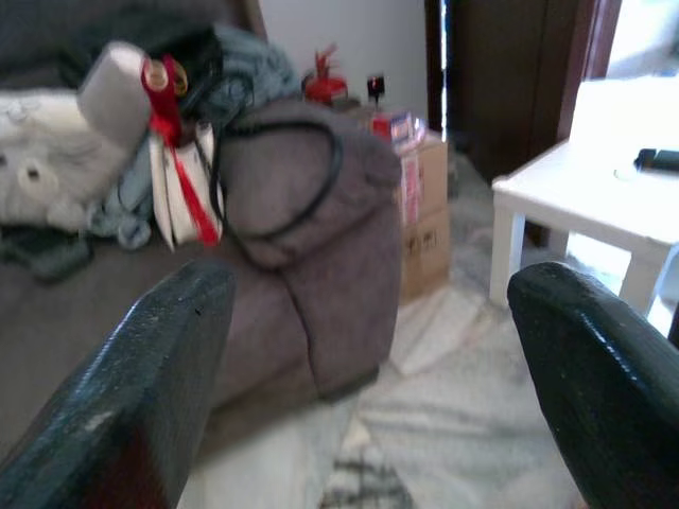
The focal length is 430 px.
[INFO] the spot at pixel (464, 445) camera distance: 0.853 meters
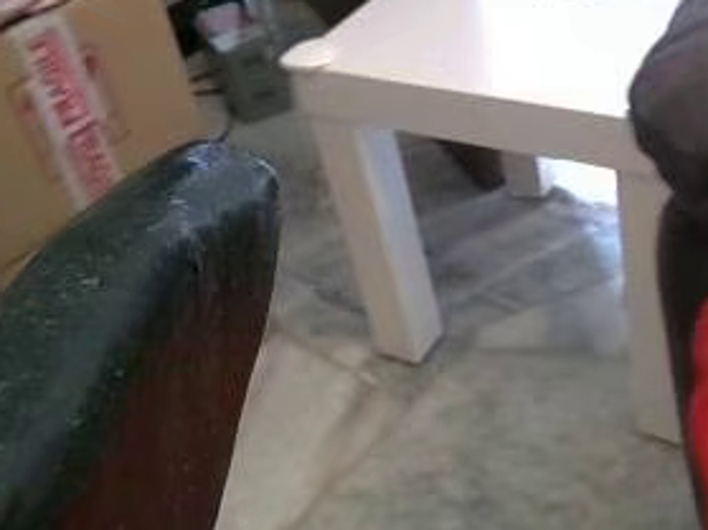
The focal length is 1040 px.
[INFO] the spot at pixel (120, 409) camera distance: 0.068 meters
